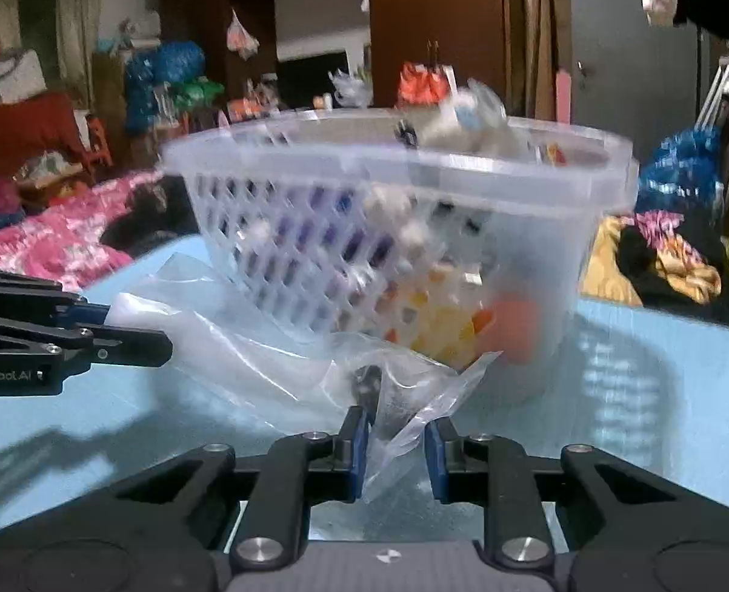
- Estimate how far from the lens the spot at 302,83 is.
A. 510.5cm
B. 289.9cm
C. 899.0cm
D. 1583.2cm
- B
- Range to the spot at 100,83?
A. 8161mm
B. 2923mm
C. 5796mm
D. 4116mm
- B
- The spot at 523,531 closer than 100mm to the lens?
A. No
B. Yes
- B
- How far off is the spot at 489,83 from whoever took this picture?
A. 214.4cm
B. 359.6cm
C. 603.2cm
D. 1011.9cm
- A
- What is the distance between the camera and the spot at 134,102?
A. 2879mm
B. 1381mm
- A
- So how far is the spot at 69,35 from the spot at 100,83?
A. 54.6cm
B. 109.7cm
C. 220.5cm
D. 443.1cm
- A
